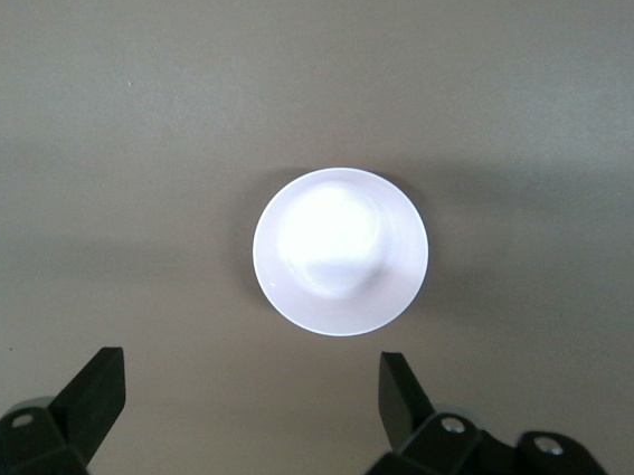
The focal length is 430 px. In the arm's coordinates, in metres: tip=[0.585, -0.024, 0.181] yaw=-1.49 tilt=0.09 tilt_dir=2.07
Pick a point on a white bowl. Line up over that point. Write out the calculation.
White bowl: pixel (341, 240)
Where the gripper would land: (285, 264)
Offset right in the picture ≈ 0.044 m
Offset up in the picture ≈ 0.016 m
Picture right, in the arm's axes = (cos(yaw), sin(yaw)) = (cos(-1.49), sin(-1.49)) = (0.081, -0.997)
Picture up, in the arm's axes = (-sin(yaw), cos(yaw)) = (0.997, 0.081)
Move = offset right · picture right + offset up · picture up = 0.044 · (0.081, -0.997) + 0.016 · (0.997, 0.081) = (0.020, -0.043) m
Target = tip + move = (0.585, -0.024) + (0.020, -0.043) = (0.605, -0.067) m
Length of the move = √(0.020² + (-0.043)²) = 0.047 m
Lined up before moving (within 0.02 m)? 0.047 ≥ 0.02, so no
